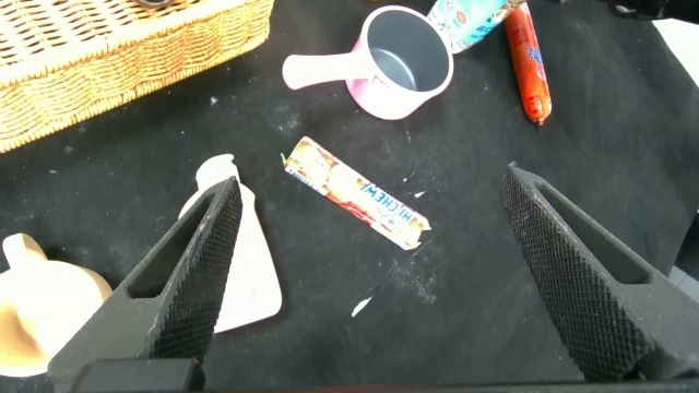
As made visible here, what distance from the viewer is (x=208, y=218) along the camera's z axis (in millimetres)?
94

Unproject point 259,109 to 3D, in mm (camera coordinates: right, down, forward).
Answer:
(-69, -71, 292)

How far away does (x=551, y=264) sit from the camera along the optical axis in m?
0.10

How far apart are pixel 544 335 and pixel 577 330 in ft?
0.96

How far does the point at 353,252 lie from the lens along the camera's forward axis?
28.6 cm

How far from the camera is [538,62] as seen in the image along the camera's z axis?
0.41 metres

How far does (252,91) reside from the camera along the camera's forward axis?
0.965 feet

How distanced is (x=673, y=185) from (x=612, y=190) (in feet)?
0.42

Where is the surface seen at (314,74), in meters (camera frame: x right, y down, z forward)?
(-0.020, -0.085, 0.249)

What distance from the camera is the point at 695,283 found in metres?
0.44

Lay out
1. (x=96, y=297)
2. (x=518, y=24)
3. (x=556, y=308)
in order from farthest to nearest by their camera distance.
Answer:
(x=518, y=24) > (x=96, y=297) > (x=556, y=308)

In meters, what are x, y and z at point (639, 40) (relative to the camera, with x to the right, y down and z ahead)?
(0.472, -0.245, 0.555)

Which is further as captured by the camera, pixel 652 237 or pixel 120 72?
pixel 652 237

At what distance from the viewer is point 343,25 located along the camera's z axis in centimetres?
34.9

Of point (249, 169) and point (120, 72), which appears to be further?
point (249, 169)

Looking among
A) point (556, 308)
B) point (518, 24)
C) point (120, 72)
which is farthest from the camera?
point (518, 24)

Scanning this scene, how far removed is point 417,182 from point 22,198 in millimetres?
292

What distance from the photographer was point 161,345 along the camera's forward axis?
0.07 m

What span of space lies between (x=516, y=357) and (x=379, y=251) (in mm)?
158

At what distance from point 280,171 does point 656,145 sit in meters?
0.54

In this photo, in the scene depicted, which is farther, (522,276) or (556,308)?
(522,276)

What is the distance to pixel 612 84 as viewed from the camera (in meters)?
0.49

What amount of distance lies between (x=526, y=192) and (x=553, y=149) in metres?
0.37
